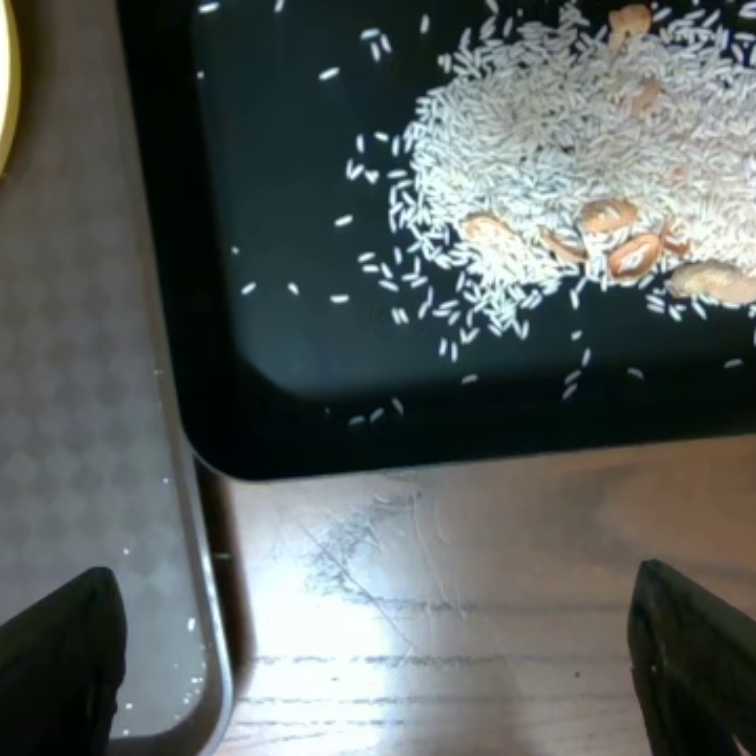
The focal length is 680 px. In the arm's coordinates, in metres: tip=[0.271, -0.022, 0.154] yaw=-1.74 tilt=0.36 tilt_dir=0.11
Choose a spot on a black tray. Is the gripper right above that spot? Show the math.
Black tray: at (292, 364)
Where the gripper would land: (410, 436)
Error right in the picture ≈ -0.044 m
Error up in the picture ≈ 0.026 m
Picture right, in the arm's axes = (cos(yaw), sin(yaw)) = (cos(-1.74), sin(-1.74)) = (-0.168, -0.986)
Picture up, in the arm's axes = (-sin(yaw), cos(yaw)) = (0.986, -0.168)
Move = error right × picture right + error up × picture up = -0.044 × (-0.168, -0.986) + 0.026 × (0.986, -0.168) = (0.033, 0.039) m
Goal = tip + move = (0.271, -0.022) + (0.033, 0.039) = (0.304, 0.017) m
Distance to move = √(0.033² + 0.039²) = 0.051 m
Lined up (within 0.02 m)? 0.051 ≥ 0.02, so no
